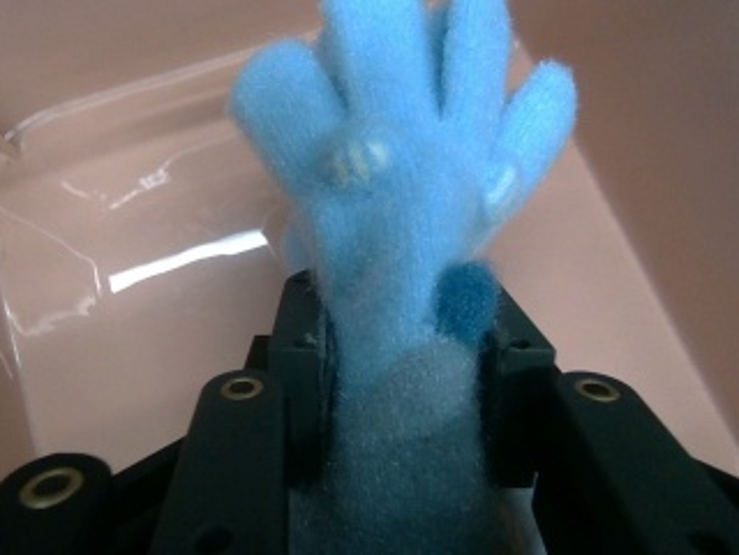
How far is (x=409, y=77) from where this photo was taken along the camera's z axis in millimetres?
92

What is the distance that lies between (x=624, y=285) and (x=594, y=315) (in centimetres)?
1.7

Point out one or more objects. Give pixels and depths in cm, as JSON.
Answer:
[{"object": "fuzzy blue glove", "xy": [409, 174], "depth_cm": 8.6}]

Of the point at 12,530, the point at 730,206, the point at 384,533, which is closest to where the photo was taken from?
the point at 12,530

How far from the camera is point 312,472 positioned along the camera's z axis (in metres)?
0.079

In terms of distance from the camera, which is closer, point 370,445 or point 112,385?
point 370,445

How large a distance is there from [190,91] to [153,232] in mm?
61

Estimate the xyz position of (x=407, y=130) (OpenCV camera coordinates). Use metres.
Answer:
(0.007, -0.026, 0.089)

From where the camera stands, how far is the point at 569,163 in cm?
19.6

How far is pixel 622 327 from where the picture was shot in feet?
0.600

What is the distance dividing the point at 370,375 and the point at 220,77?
0.166 m

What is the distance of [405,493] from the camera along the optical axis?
0.075 metres

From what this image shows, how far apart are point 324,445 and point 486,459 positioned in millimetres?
26

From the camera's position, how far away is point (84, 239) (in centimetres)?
18.4

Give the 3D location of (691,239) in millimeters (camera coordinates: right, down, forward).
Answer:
(110, -13, 177)

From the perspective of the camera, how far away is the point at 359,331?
83 millimetres

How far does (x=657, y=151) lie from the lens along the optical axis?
0.583ft

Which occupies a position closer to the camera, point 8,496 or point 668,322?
point 8,496
